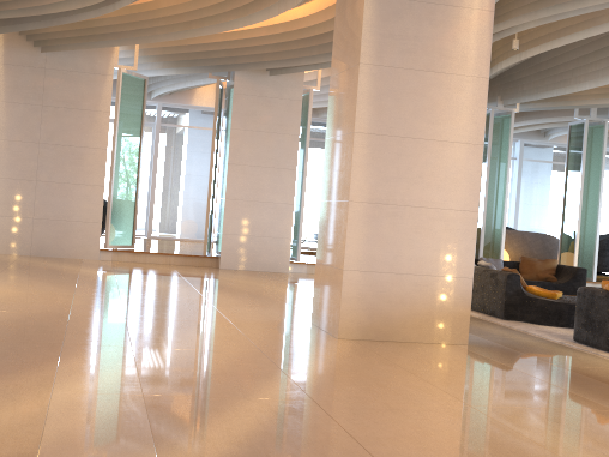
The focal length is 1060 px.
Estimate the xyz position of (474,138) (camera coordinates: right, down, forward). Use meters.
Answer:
(1.58, -0.84, 9.81)

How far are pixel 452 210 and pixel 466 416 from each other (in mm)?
3861

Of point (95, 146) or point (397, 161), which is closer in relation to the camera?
point (397, 161)

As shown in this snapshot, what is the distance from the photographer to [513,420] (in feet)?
20.2

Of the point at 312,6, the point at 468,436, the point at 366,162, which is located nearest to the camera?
the point at 468,436

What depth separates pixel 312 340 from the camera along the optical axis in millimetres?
9401

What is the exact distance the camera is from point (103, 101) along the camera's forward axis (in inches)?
742

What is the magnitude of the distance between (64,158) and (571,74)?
28.8 feet

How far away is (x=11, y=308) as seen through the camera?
10.2 m

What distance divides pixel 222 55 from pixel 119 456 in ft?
46.8

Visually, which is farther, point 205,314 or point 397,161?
point 205,314

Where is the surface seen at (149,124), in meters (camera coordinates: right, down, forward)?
(-3.78, -2.55, 26.30)

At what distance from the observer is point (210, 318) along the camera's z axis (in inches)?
417

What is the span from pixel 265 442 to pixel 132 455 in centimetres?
71

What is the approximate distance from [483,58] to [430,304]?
2.34 meters

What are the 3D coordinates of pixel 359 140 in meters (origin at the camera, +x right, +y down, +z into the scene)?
(0.50, -0.79, 9.60)

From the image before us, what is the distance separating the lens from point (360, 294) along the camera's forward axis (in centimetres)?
965

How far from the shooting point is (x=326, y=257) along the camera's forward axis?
33.9ft

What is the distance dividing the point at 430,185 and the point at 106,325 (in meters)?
3.16

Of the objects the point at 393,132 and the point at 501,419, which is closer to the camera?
the point at 501,419

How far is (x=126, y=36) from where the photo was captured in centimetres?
1663

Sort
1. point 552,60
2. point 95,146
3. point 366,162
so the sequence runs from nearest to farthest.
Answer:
point 366,162 → point 552,60 → point 95,146

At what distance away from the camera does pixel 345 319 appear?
9.63 meters
